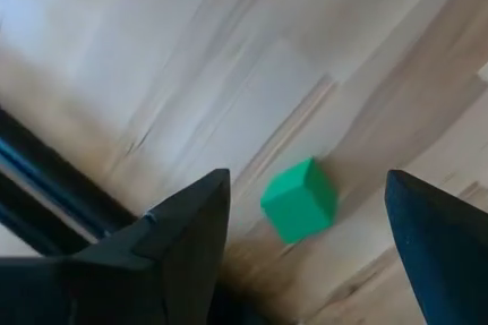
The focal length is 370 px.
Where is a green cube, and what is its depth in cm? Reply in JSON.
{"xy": [299, 199], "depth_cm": 19.5}
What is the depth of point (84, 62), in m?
0.238
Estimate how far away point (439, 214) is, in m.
0.078
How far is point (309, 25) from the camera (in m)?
0.193
